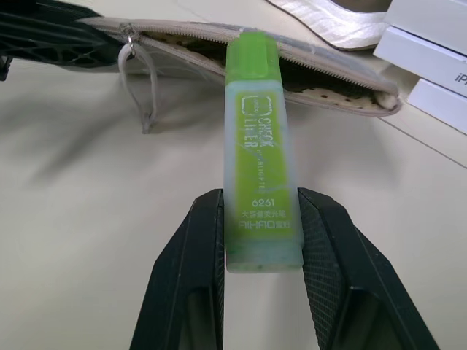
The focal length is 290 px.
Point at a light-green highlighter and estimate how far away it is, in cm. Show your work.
Pixel: (257, 146)
Endpoints: (225, 153), (289, 151)
Apparent span = sqrt((289 - 225)^2 + (153 - 151)^2) = 64 px
Real span: about 2.2 cm
Depth = focal length * real span / apparent span = 290 * 2.2 / 64 = 10.0 cm
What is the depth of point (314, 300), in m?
0.074
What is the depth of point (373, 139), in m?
0.239
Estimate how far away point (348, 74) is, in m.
0.146
